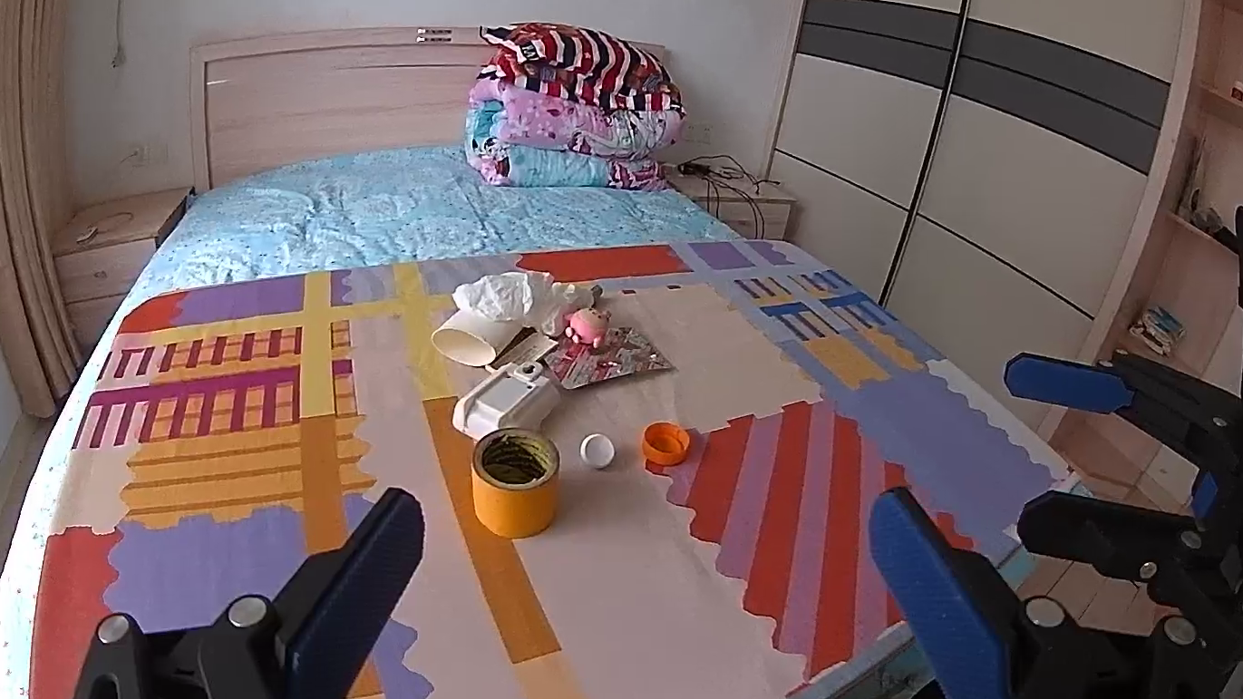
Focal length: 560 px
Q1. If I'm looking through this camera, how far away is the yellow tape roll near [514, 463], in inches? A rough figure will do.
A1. 12 in, roughly.

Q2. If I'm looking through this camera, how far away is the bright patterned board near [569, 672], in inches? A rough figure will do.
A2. 9 in, roughly.

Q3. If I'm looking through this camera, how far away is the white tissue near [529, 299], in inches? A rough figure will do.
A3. 16 in, roughly.

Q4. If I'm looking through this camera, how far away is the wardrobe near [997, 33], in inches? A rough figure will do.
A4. 56 in, roughly.

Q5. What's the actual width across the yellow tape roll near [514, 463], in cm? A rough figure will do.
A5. 4 cm, roughly.

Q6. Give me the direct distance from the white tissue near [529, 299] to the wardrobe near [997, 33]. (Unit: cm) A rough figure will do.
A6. approx 192 cm

